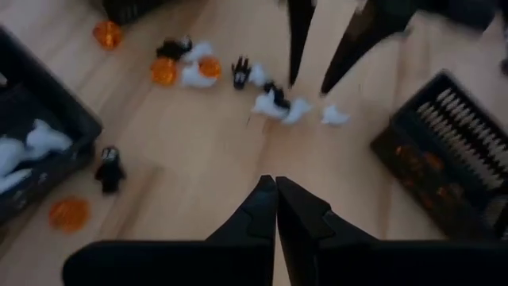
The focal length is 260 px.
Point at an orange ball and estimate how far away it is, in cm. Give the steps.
Location: (210, 70)
Opposite edges: (199, 67), (221, 67)
Apparent size = 221 - 199 = 22 px
Actual size ~ 2.0 cm
Distance from the camera = focal length * actual size / apparent size = 260 * 2.0 / 22 = 23.6 cm
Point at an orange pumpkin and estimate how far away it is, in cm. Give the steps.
Location: (106, 30)
Opposite edges: (99, 43), (117, 25)
Apparent size = sqrt((117 - 99)**2 + (43 - 25)**2) = 25 px
Actual size ~ 2.3 cm
Distance from the camera = focal length * actual size / apparent size = 260 * 2.3 / 25 = 23.9 cm
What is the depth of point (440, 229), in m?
0.255
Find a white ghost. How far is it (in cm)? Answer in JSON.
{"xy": [334, 118], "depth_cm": 26.6}
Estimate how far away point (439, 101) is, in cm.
27.5
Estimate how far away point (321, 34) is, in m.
0.317
